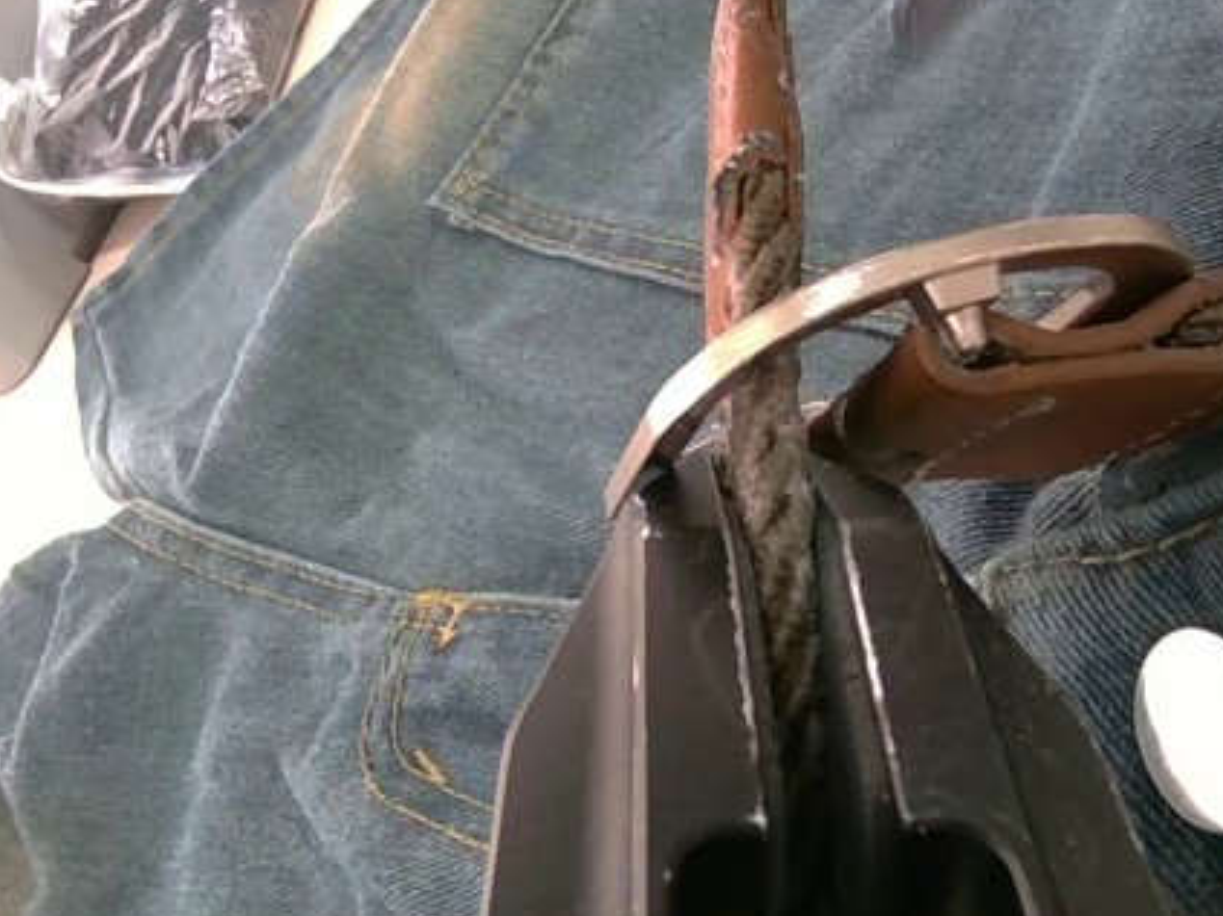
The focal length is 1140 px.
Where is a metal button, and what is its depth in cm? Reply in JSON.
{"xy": [1212, 720], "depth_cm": 9.2}
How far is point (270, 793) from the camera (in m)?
0.21
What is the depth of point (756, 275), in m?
0.08
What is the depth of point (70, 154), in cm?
46.2
